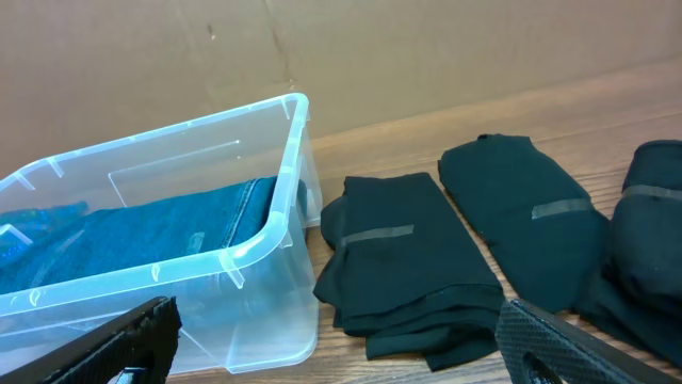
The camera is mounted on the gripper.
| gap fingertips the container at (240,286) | 126mm. |
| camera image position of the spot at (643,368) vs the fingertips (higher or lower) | Lower. |
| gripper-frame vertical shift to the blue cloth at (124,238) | 118mm down. |
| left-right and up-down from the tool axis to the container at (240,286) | 58mm left, 65mm down. |
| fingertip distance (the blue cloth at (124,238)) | 336mm. |
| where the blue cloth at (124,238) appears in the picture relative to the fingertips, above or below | Above. |
